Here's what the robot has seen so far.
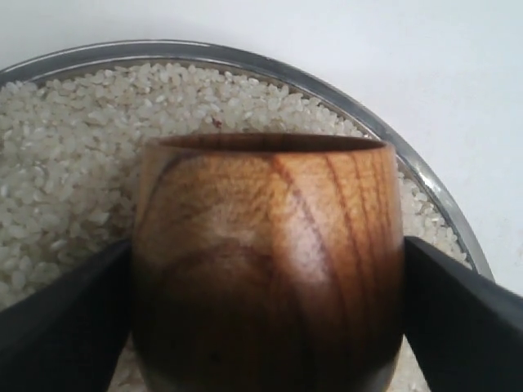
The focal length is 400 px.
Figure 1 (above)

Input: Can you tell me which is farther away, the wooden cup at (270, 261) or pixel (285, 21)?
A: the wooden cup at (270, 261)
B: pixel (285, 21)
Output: B
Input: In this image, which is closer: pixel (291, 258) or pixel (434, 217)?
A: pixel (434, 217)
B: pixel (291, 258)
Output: B
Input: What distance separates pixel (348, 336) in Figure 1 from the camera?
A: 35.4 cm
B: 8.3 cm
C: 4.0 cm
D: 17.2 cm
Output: B
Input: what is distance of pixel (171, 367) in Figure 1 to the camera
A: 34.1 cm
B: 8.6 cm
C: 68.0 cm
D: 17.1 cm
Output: B
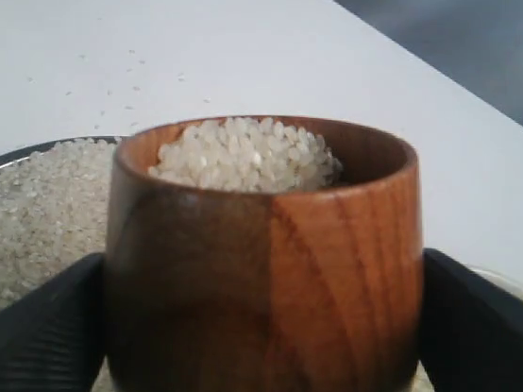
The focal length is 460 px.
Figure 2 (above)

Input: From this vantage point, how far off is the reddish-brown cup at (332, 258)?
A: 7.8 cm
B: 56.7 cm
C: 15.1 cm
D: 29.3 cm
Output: A
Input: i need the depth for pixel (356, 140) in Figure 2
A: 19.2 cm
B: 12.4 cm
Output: B
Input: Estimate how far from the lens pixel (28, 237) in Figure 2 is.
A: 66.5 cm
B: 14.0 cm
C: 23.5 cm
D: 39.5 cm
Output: C
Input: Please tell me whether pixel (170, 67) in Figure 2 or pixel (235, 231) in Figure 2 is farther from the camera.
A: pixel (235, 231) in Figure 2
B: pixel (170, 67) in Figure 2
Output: B
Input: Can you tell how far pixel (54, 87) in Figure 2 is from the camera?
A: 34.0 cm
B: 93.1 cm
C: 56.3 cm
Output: A
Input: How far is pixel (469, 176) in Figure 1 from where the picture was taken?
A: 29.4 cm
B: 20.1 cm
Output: B
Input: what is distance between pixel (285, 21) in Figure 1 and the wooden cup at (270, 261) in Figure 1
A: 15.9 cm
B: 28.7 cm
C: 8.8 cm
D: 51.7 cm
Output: A
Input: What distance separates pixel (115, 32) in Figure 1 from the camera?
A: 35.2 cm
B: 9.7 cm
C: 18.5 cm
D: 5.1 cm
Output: C
